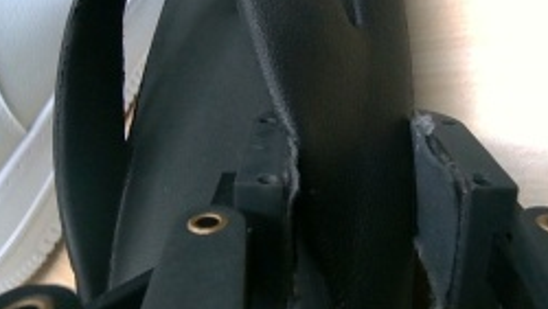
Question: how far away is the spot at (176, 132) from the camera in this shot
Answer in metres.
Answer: 0.186 metres

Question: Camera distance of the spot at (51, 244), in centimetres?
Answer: 22.0 centimetres

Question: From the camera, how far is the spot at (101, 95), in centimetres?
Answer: 19.7 centimetres

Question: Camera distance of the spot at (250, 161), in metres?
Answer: 0.079 metres

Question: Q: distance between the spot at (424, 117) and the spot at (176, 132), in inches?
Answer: 4.5 inches

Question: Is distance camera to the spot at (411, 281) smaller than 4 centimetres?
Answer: no

